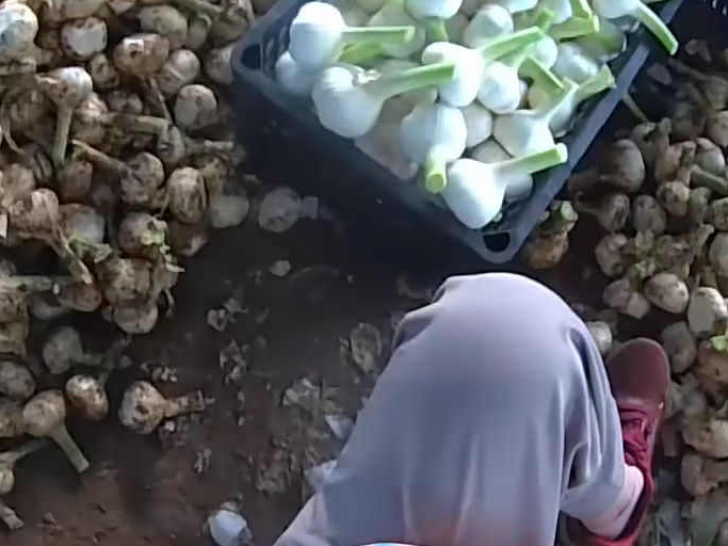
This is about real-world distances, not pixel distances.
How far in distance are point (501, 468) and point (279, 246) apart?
0.495m

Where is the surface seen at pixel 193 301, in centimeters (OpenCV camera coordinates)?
(-20.2, 3.3, 75.8)

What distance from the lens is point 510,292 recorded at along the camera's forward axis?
351 mm

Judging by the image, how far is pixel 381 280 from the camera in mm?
764

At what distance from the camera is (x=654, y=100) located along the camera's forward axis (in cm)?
89.7

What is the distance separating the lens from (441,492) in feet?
1.098

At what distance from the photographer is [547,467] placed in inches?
13.52

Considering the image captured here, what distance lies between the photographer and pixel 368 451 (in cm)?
36.1

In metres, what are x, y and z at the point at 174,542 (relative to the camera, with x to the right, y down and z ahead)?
(-0.216, 0.301, 0.673)

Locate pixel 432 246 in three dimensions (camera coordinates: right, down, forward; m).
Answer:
(0.081, -0.031, 0.774)

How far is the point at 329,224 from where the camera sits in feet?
2.556

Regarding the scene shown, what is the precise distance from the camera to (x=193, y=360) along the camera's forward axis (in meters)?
0.732

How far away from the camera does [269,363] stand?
2.433 ft
